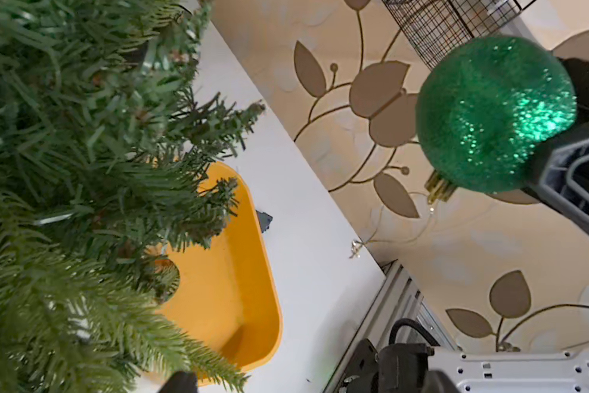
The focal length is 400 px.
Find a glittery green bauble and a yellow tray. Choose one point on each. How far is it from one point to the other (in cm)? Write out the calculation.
Glittery green bauble: at (497, 95), depth ≈ 14.2 cm
Yellow tray: at (223, 306), depth ≈ 50.6 cm
Gap in the image plane ≈ 26.1 cm
Depth gap = 50.6 - 14.2 = 36.4 cm
Straight-line distance = √(gap in the image plane² + depth gap²) = √(26.1² + 36.4²) = 44.8 cm
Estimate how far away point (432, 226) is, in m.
0.77
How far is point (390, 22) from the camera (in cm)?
69.4
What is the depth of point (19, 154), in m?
0.16
